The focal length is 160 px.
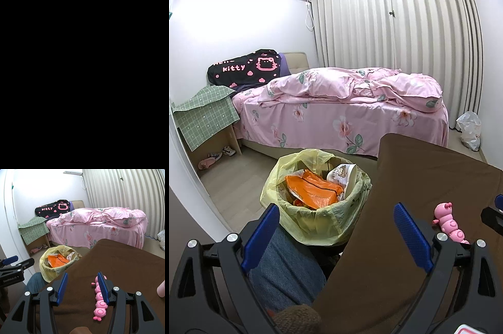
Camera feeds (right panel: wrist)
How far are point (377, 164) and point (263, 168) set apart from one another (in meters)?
1.15

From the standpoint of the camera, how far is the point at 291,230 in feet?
0.98

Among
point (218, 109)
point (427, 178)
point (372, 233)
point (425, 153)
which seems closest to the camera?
point (372, 233)

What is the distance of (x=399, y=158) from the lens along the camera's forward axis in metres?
0.41

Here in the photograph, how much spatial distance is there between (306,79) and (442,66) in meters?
1.99

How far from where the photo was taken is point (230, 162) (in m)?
1.42

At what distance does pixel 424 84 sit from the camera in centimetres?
48.0

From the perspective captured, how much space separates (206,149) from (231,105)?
25.43 inches

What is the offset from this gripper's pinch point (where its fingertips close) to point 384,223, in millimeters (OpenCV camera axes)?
(83, 64, 118)

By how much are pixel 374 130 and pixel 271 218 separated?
0.66 m

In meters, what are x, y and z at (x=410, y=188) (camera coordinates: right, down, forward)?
(0.161, 0.048, 0.314)

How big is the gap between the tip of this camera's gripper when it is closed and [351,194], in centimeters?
19.9

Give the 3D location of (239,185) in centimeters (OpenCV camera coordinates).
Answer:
(-80.4, 15.8, 113.5)

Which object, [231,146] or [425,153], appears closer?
[425,153]

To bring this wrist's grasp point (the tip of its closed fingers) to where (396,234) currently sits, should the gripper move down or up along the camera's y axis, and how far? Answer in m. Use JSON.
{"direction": "down", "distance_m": 0.079}

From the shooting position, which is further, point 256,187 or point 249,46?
point 249,46

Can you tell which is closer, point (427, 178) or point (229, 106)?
point (427, 178)

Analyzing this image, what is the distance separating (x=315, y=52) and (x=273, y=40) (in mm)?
940

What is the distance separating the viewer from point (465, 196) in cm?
28.9

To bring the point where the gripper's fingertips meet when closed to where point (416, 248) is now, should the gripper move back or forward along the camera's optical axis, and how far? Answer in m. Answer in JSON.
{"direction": "back", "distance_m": 0.058}

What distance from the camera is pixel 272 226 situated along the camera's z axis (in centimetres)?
9.8

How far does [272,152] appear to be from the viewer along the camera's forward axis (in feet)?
4.21

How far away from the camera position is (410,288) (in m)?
0.15

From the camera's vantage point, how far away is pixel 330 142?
33.90 inches

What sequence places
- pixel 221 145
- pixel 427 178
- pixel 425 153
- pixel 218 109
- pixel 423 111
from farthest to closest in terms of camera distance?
pixel 221 145, pixel 218 109, pixel 423 111, pixel 425 153, pixel 427 178

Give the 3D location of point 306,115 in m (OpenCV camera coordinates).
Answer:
(-0.169, -0.295, 0.853)

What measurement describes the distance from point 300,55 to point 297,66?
281 mm
